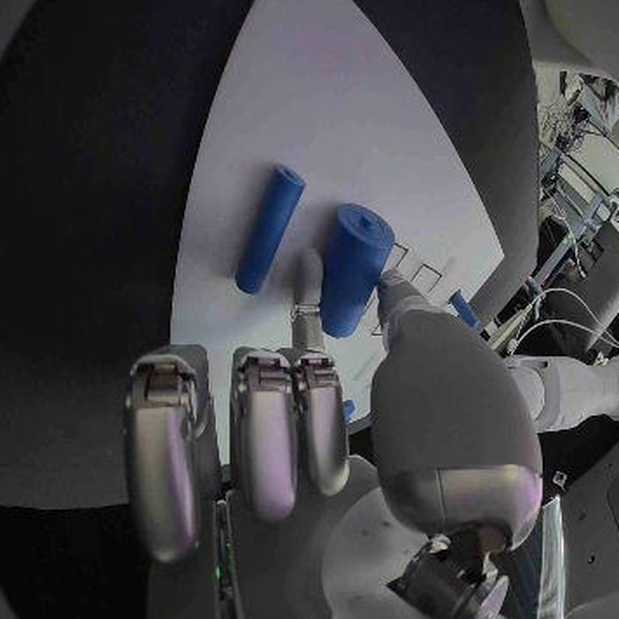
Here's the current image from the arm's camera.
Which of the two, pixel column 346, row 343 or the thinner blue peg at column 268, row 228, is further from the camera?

The farther one is pixel column 346, row 343.

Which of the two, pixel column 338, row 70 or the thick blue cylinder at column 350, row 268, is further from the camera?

The farther one is the thick blue cylinder at column 350, row 268.

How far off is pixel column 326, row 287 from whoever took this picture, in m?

The depth is 0.129m.

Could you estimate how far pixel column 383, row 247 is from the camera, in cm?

Its depth is about 10.8cm.

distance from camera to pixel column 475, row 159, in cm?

It's about 13.8cm away.

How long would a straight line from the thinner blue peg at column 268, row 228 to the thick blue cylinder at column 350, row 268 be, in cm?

Somewhere around 4.3cm.

